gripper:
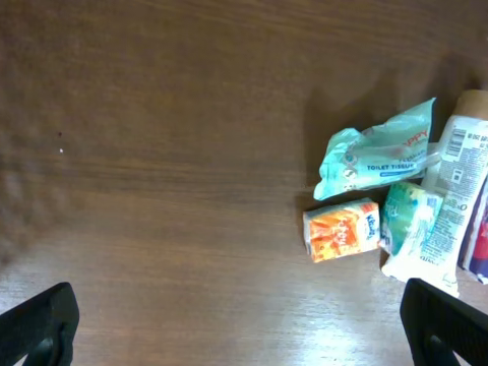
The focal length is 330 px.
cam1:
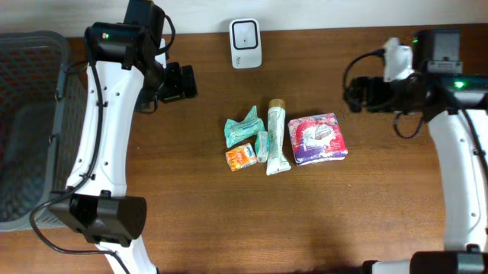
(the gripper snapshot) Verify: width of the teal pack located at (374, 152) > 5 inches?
no
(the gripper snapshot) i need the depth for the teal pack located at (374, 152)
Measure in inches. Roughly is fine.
12 inches
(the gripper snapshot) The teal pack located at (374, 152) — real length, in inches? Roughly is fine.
4 inches
